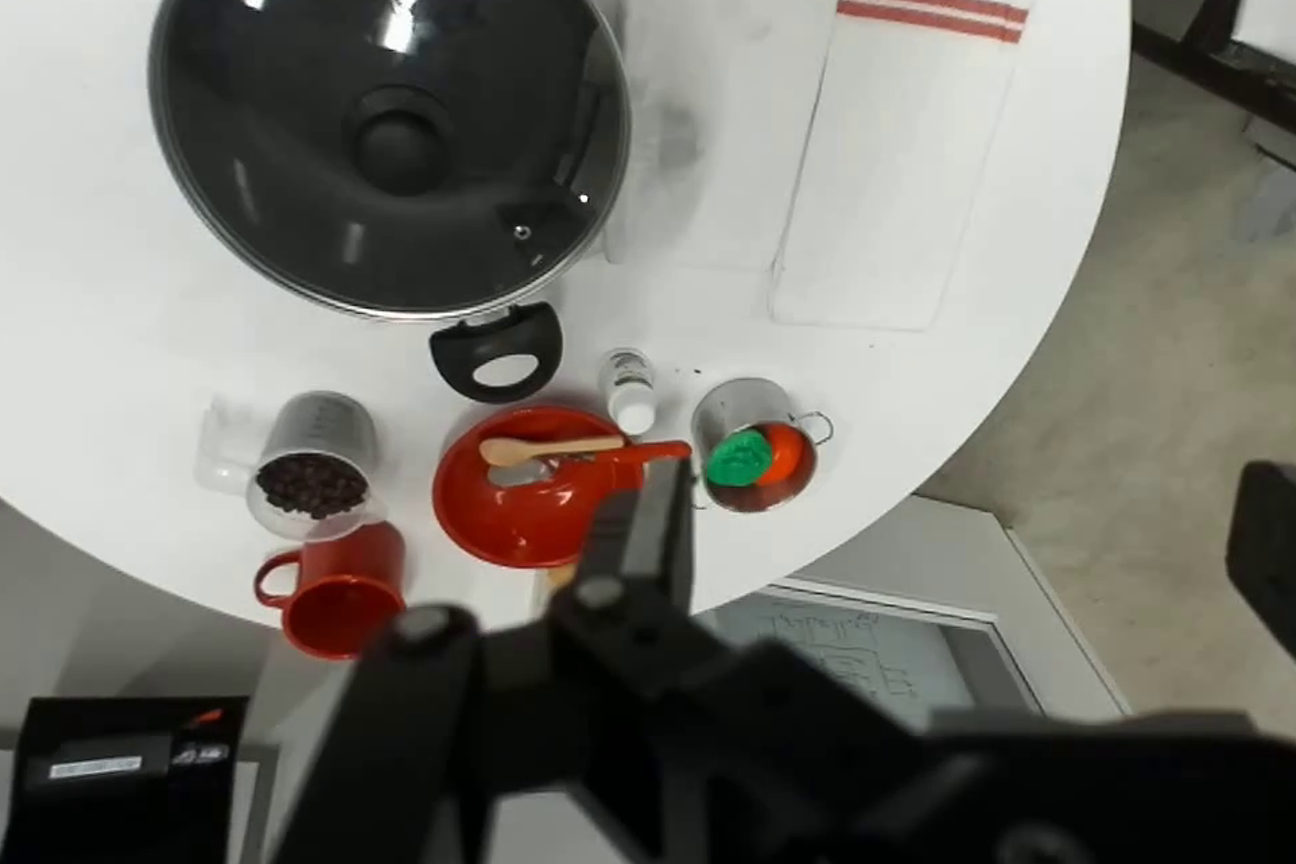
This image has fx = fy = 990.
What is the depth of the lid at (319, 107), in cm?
49.9
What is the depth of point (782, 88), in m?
0.685
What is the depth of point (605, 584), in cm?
11.5
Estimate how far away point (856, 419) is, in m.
0.854
